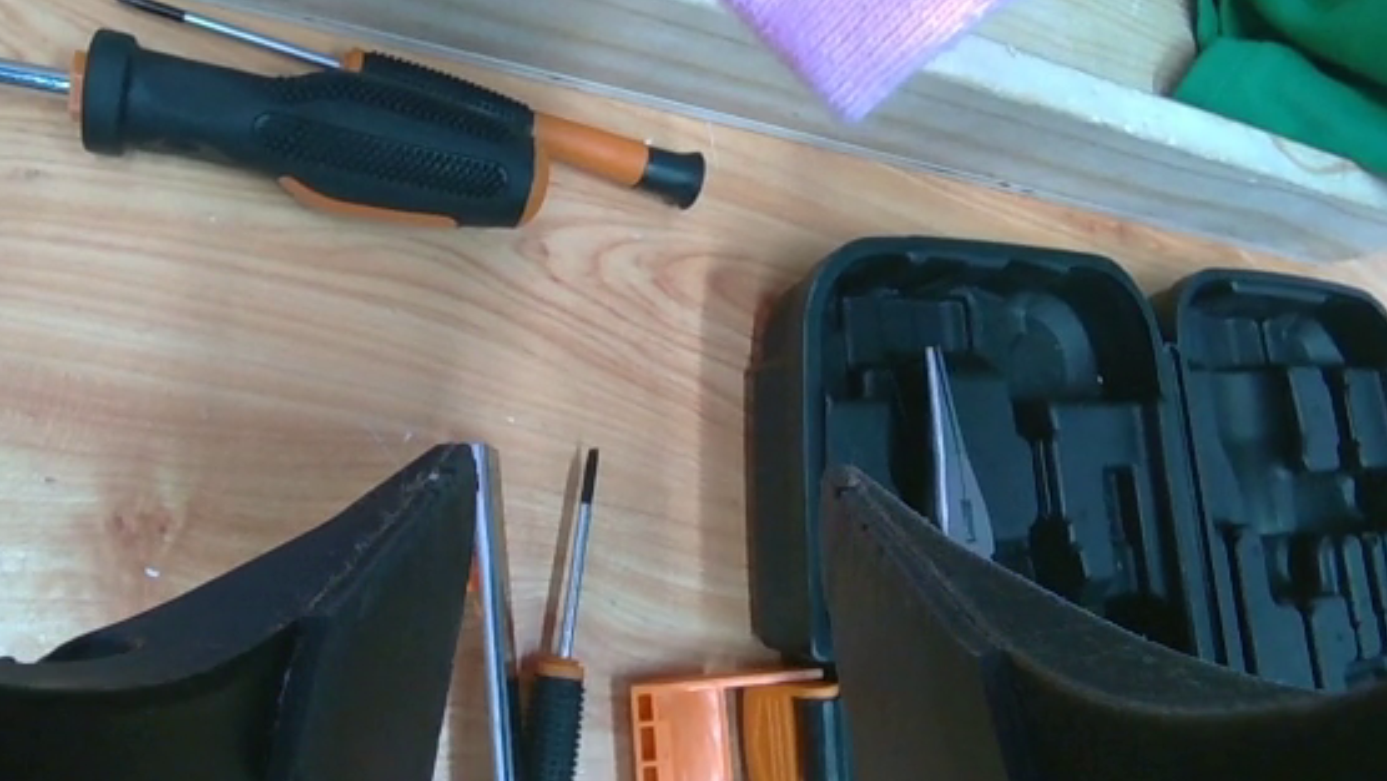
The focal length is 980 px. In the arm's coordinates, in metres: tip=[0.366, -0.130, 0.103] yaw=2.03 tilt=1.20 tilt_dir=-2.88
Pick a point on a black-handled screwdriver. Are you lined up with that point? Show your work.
Black-handled screwdriver: pixel (360, 145)
Going straight down, the gripper lands at: (466, 531)
Gap right in the picture ≈ -0.038 m
Gap up in the picture ≈ 0.074 m
Picture right, in the arm's axes = (cos(yaw), sin(yaw)) = (cos(2.03), sin(2.03)) = (-0.443, 0.896)
Picture up, in the arm's axes = (-sin(yaw), cos(yaw)) = (-0.896, -0.443)
Move = gap right × picture right + gap up × picture up = -0.038 × (-0.443, 0.896) + 0.074 × (-0.896, -0.443) = (-0.049, -0.067) m
Goal = tip + move = (0.366, -0.130) + (-0.049, -0.067) = (0.317, -0.197) m
Distance to move = √((-0.049)² + (-0.067)²) = 0.083 m
Lined up (within 0.02 m)? 0.083 ≥ 0.02, so no
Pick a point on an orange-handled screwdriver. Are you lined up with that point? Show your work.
Orange-handled screwdriver: pixel (669, 175)
Going straight down, the gripper lands at: (466, 531)
Gap right in the picture ≈ 0.042 m
Gap up in the picture ≈ 0.094 m
Picture right, in the arm's axes = (cos(yaw), sin(yaw)) = (cos(2.03), sin(2.03)) = (-0.443, 0.896)
Picture up, in the arm's axes = (-sin(yaw), cos(yaw)) = (-0.896, -0.443)
Move = gap right × picture right + gap up × picture up = 0.042 × (-0.443, 0.896) + 0.094 × (-0.896, -0.443) = (-0.103, -0.004) m
Goal = tip + move = (0.366, -0.130) + (-0.103, -0.004) = (0.263, -0.134) m
Distance to move = √((-0.103)² + (-0.004)²) = 0.103 m
Lined up (within 0.02 m)? 0.103 ≥ 0.02, so no
